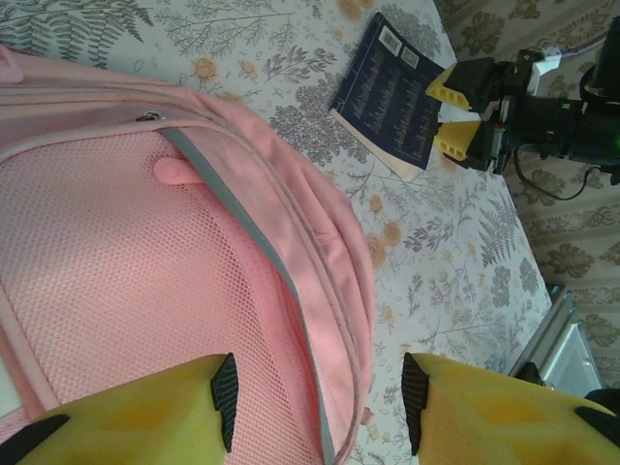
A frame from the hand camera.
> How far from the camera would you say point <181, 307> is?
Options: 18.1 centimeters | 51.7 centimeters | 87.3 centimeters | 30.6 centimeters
18.1 centimeters
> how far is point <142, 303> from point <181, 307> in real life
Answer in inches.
0.7 inches
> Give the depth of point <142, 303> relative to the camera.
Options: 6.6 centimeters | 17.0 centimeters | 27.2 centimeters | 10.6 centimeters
17.0 centimeters
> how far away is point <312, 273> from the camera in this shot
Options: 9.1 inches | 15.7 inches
9.1 inches
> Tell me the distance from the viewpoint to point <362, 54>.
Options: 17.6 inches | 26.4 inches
17.6 inches
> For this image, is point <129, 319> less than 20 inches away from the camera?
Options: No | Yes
Yes
